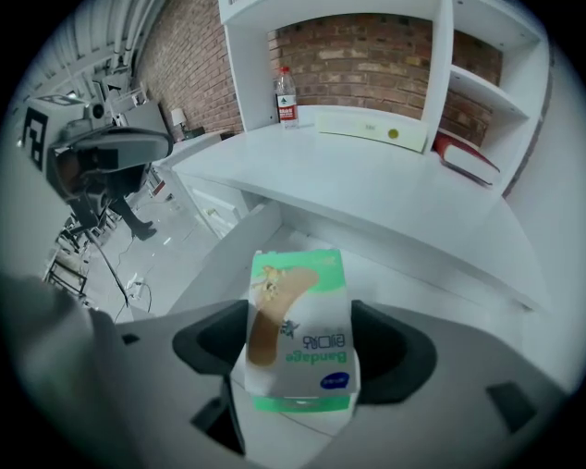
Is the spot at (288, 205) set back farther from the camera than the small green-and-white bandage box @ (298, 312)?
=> yes
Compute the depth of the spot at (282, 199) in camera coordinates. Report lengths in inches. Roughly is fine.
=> 7 in
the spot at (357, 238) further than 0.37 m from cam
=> no
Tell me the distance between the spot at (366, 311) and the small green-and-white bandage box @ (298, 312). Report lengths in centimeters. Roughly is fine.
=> 4 cm
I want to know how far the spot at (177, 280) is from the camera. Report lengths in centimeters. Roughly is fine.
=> 98 cm
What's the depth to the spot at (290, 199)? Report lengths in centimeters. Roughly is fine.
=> 17 cm
